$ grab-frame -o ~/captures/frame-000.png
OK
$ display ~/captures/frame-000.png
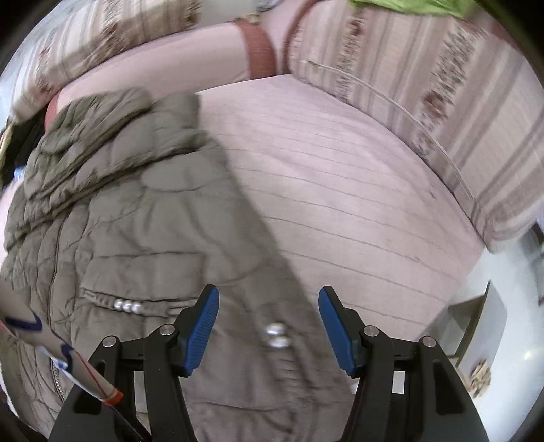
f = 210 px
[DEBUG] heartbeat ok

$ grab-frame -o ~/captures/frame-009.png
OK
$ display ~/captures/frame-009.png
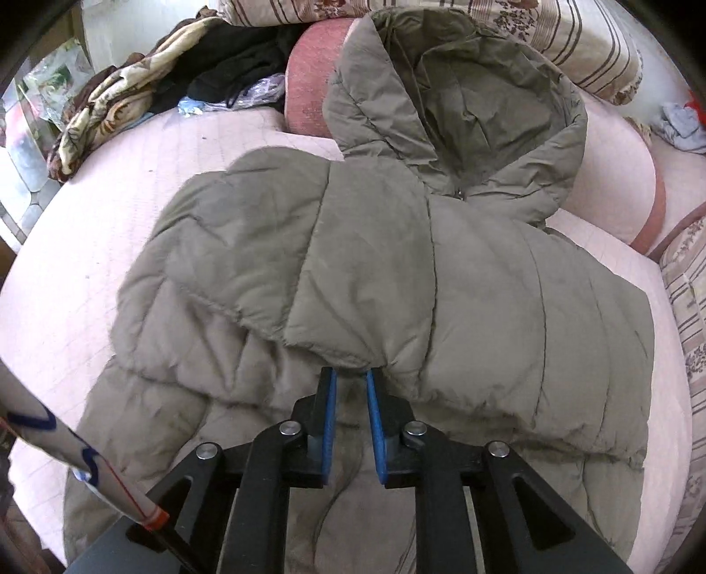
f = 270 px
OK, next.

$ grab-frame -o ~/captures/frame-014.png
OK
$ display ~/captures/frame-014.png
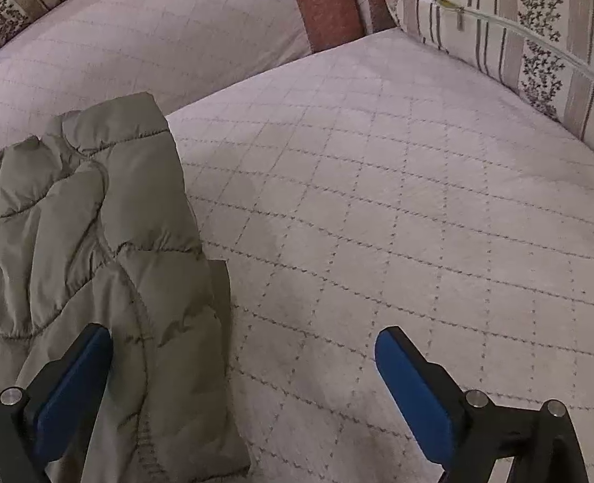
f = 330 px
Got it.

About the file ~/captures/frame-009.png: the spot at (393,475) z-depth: 0.063 metres
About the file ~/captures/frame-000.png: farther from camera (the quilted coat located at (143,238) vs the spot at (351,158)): The spot at (351,158)
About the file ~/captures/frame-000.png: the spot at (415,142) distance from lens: 0.306 metres
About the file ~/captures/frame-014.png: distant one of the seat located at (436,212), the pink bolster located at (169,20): The pink bolster
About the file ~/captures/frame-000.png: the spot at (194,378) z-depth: 0.120 metres
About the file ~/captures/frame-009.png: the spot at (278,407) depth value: 0.118 metres
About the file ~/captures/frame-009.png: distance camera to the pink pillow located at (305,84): 0.330 metres
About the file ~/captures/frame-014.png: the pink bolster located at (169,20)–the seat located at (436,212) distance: 0.372 metres
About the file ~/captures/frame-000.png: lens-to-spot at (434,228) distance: 0.228 metres
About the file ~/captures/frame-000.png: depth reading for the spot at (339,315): 0.082 metres
